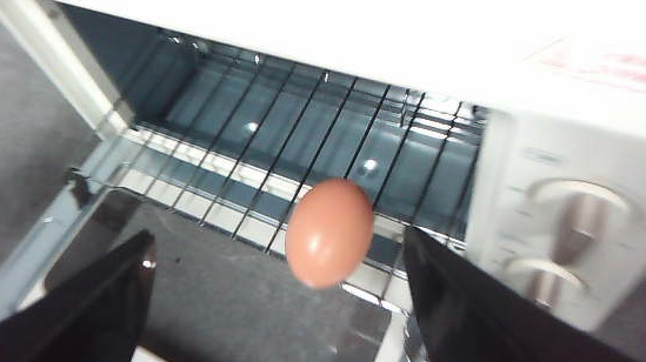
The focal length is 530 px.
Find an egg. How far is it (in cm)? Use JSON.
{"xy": [328, 232], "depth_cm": 25.5}
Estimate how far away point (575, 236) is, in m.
0.192
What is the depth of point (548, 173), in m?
0.197
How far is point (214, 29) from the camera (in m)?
0.230
